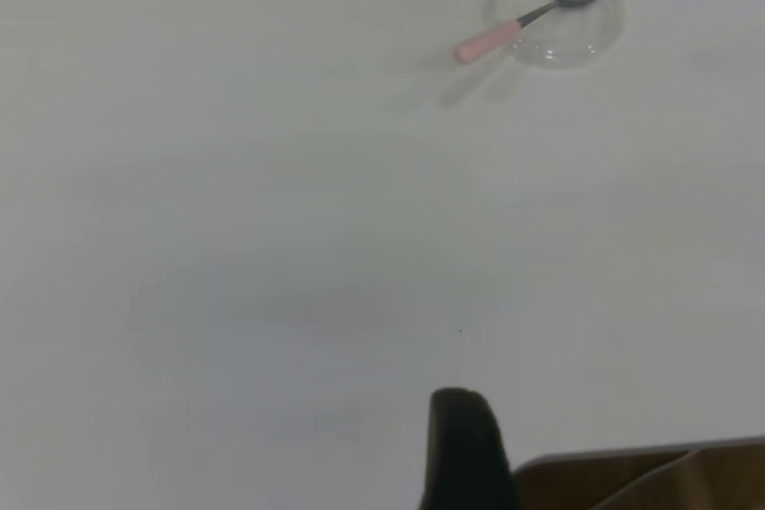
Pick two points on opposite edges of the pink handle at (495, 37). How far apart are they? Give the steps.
Actual size ≈ 4.8 cm
Edges: (457, 57), (520, 25)
Apparent size = sqrt((520 - 457)^2 + (57 - 25)^2) = 71 px
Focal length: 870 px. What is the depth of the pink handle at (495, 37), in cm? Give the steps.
Distance from the camera = focal length * actual size / apparent size = 870 * 4.8 / 71 = 58.8 cm
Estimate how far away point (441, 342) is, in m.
0.486
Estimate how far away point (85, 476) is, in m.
0.459
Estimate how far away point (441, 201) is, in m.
0.524
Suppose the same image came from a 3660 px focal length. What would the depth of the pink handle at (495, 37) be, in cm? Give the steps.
Distance from the camera = focal length * actual size / apparent size = 3660 * 4.8 / 71 = 247.4 cm
